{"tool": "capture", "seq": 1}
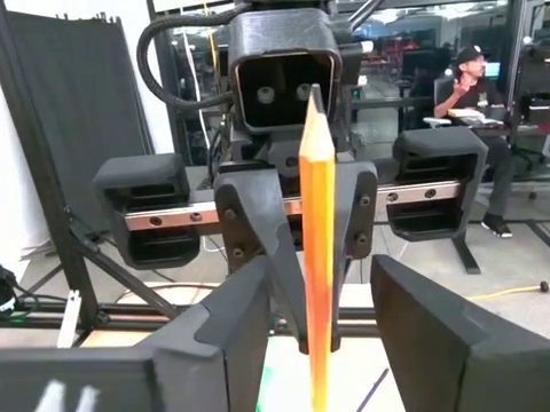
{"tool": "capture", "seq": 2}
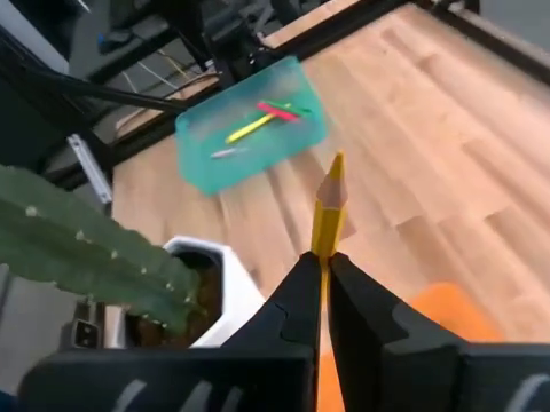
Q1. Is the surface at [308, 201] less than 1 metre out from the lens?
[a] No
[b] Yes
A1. b

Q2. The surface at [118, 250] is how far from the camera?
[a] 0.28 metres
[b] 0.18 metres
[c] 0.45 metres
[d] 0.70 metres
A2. a

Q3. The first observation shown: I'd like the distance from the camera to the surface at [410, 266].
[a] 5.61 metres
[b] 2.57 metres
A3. b

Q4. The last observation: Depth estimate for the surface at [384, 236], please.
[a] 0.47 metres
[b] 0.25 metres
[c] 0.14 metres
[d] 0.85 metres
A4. a

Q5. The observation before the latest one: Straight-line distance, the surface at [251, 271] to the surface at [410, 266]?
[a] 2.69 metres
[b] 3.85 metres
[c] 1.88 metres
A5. a

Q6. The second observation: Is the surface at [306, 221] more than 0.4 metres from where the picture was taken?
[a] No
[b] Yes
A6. b

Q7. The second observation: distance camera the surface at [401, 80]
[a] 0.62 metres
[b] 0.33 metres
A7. a

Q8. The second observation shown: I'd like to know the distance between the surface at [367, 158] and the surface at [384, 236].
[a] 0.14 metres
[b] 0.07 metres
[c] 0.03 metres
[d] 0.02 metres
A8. a

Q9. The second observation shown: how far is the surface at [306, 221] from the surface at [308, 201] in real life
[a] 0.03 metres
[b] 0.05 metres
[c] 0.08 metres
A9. a

